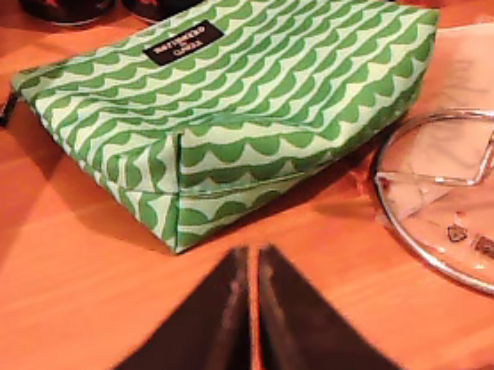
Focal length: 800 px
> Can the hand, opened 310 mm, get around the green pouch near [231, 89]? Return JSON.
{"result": true}
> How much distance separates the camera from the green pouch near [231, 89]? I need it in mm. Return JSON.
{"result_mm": 455}
